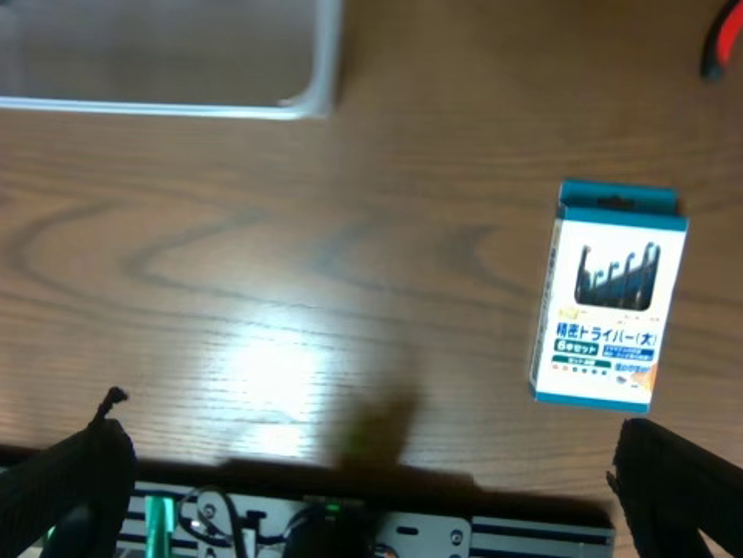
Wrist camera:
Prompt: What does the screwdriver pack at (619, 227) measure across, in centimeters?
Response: 7.9 cm

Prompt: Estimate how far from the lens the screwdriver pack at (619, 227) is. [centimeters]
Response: 31.4 cm

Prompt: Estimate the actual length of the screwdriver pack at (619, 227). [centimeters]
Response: 14.8 cm

